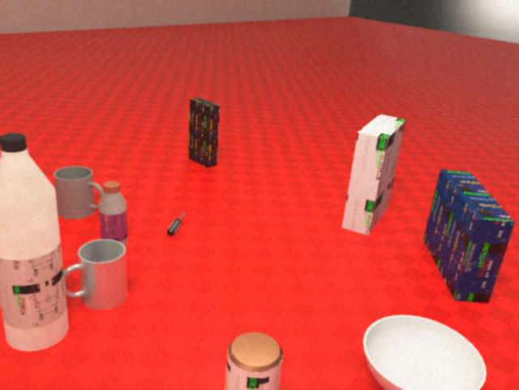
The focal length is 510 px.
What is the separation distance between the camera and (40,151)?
1.431 metres

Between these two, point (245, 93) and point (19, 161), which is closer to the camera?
point (19, 161)

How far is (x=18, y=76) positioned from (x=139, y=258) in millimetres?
1540

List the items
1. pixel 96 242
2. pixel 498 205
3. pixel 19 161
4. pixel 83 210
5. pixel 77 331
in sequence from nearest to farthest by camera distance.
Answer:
pixel 19 161, pixel 77 331, pixel 96 242, pixel 498 205, pixel 83 210

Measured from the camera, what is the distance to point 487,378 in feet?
2.519

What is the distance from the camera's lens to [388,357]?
2.558 feet

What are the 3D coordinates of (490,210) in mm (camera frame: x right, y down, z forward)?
(408, 27, 905)

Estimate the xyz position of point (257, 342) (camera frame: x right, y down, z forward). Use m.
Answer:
(-0.002, 0.178, 0.619)

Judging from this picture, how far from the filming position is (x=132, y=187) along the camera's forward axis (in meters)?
1.269

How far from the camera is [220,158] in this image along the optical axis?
4.910 ft

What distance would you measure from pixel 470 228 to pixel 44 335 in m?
0.713

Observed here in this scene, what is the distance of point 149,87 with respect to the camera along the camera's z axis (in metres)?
2.172

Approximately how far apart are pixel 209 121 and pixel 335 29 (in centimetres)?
349.2

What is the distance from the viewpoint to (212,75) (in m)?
2.465

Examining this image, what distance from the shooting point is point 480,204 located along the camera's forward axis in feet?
3.033

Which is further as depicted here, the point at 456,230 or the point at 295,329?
the point at 456,230

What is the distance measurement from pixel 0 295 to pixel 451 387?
651mm

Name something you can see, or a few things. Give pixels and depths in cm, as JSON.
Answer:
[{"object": "bottle", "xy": [29, 252], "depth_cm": 67.8}, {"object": "mug", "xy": [75, 192], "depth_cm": 107.6}]
